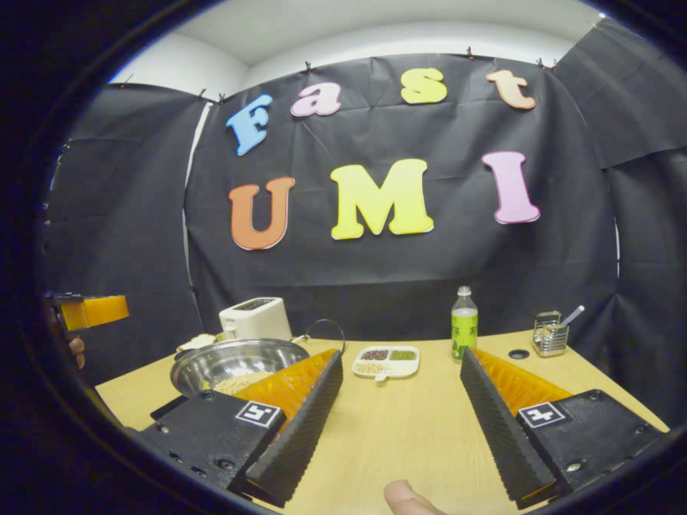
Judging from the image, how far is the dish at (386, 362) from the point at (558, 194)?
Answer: Looks like 0.838 metres.
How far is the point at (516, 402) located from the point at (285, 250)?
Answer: My estimate is 0.902 metres.
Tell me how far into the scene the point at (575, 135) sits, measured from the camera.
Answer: Somewhere near 0.500 metres.
